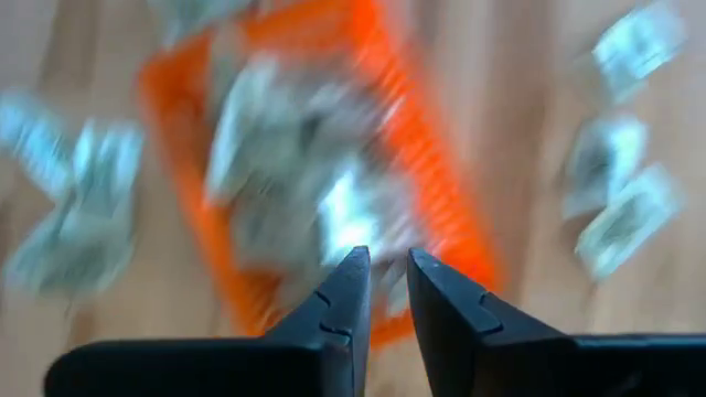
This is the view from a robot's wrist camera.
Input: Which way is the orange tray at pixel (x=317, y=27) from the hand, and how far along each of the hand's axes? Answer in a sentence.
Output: To bring the fingertips to the orange tray, the gripper must move 3.5 cm to the left, 7.7 cm up and 13.3 cm forward.
